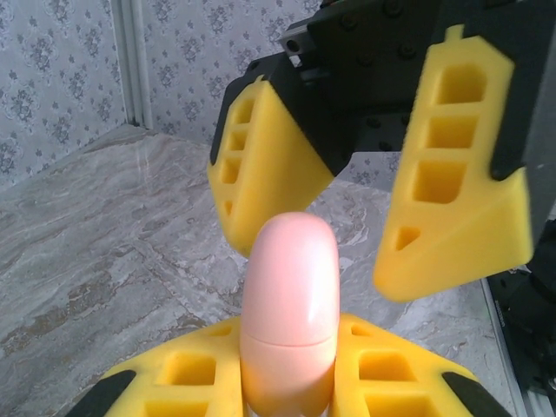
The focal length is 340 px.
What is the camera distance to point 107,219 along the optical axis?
492mm

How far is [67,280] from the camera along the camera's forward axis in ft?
1.313

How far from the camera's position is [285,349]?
2.46 inches

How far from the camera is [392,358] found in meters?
0.069

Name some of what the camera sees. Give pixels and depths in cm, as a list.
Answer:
- pink charging case (288, 303): 6.3 cm

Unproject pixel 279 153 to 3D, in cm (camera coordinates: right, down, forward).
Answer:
(0.1, -2.0, 12.6)

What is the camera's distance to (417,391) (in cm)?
5.8

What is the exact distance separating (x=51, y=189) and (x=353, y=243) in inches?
18.70

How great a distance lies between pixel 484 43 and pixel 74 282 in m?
0.450

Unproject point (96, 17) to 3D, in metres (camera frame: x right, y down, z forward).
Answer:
(-0.331, -0.352, 0.622)

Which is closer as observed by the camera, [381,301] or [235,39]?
[381,301]

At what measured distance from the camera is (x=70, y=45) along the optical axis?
0.582m

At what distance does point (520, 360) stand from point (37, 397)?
50.5cm

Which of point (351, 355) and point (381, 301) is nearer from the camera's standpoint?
point (351, 355)

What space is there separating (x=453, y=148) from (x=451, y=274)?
0.087ft

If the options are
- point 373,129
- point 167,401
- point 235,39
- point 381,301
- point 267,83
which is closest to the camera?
point 167,401

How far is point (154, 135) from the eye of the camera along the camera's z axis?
71.0 centimetres

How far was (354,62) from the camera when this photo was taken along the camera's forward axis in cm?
12.6
